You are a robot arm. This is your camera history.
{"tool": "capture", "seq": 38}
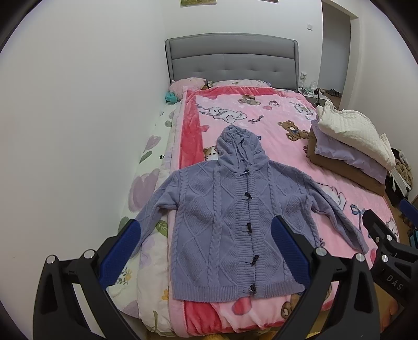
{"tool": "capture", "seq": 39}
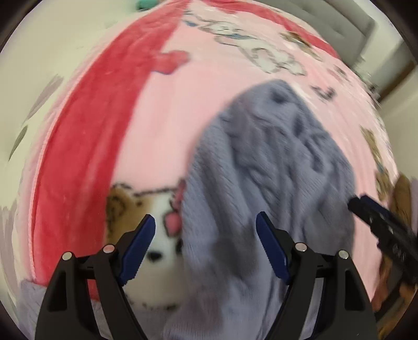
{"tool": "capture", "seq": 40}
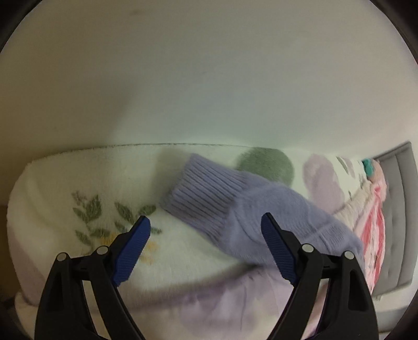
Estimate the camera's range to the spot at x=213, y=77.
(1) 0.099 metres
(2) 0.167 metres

1

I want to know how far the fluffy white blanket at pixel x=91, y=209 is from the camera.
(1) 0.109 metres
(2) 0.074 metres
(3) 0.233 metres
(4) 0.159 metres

1

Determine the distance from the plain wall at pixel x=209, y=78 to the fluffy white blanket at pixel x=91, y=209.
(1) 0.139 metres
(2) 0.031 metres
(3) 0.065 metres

1

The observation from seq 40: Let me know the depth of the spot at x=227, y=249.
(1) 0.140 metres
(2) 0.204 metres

1

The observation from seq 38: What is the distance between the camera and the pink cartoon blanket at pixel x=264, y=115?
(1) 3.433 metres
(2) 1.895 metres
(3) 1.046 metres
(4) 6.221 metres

3

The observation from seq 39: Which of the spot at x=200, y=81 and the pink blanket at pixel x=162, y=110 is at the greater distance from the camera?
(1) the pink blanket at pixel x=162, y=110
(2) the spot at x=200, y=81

2

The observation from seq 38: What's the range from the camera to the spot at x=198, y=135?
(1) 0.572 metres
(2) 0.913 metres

2

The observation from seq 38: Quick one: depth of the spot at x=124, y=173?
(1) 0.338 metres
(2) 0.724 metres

2

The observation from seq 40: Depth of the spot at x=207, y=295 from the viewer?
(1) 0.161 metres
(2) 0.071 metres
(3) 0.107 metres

3

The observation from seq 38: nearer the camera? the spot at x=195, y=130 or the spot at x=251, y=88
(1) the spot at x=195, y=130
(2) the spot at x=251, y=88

1

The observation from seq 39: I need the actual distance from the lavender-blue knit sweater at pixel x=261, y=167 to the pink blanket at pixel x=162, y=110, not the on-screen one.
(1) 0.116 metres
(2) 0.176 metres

1

